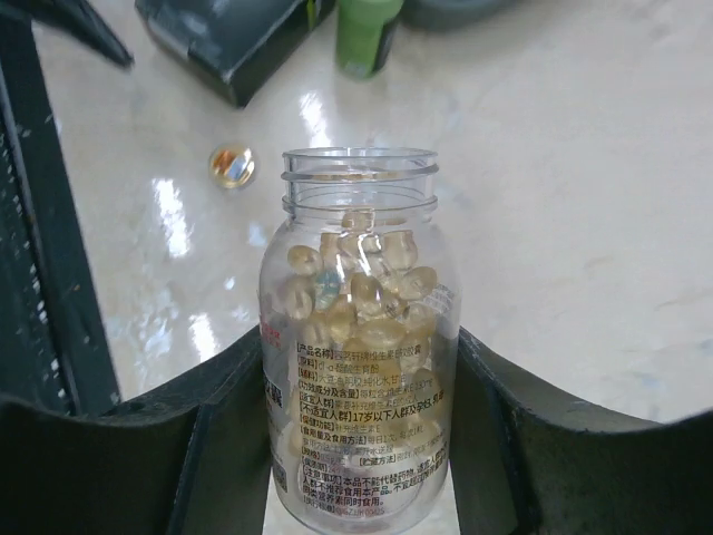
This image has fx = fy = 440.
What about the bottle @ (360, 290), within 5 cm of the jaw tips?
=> No.
